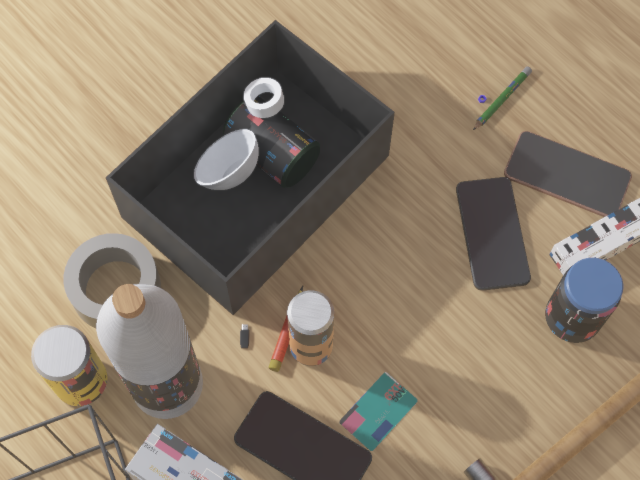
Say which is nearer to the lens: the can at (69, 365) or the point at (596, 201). Pretty sure it's the can at (69, 365).
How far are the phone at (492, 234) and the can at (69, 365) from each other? The distance is about 0.55 m.
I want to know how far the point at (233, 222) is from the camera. I'd estimate 1.45 m.
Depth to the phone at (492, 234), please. Looks like 1.44 m.
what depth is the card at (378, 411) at Its depth is about 1.36 m.
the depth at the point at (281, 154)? The camera is 1.41 m from the point at (281, 154).
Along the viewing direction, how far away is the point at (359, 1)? Somewhere near 1.58 m.
